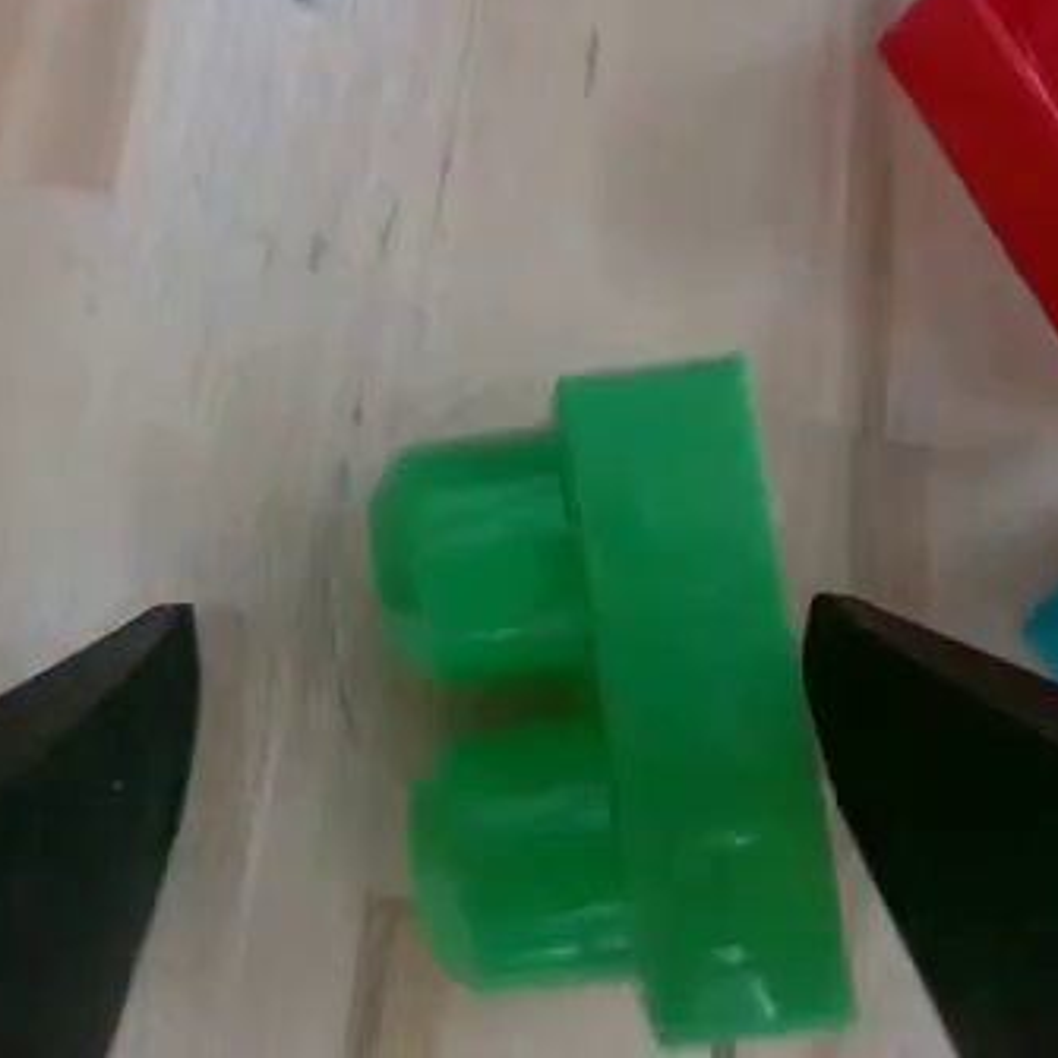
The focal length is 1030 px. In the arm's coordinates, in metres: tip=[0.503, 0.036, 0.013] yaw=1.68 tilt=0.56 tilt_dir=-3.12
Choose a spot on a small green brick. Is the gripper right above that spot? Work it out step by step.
Small green brick: at (617, 680)
Spot straight below the gripper: (525, 653)
Error right in the picture ~ 0.008 m
Error up in the picture ~ -0.003 m
Picture right, in the arm's axes = (cos(yaw), sin(yaw)) = (cos(1.68), sin(1.68)) = (-0.109, 0.994)
Picture up, in the arm's axes = (-sin(yaw), cos(yaw)) = (-0.994, -0.109)
Move = error right * picture right + error up * picture up = 0.008 * (-0.109, 0.994) + (-0.003) * (-0.994, -0.109) = (0.002, 0.008) m
Target = tip + move = (0.503, 0.036) + (0.002, 0.008) = (0.505, 0.044) m
Length of the move = sqrt(0.002**2 + 0.008**2) = 0.008 m
Lined up (within 0.02 m)? 0.008 < 0.02, so yes
